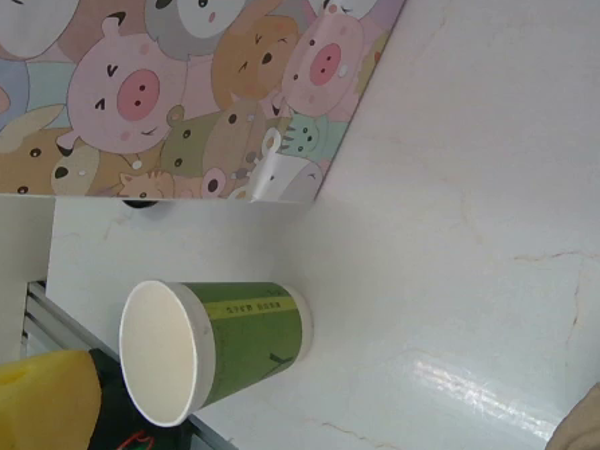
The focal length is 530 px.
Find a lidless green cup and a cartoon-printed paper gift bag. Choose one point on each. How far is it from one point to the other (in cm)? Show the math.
Lidless green cup: at (199, 343), depth: about 29.8 cm
Cartoon-printed paper gift bag: at (160, 31), depth: about 23.9 cm
Difference across the image: about 15.9 cm
Depth difference = 29.8 - 23.9 = 5.9 cm
Straight-line distance = sqrt(difference across the image^2 + depth difference^2) = sqrt(15.9^2 + 5.9^2) = 17.0 cm
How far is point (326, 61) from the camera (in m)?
0.332
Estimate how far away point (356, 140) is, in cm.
36.9
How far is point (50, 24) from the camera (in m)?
0.205
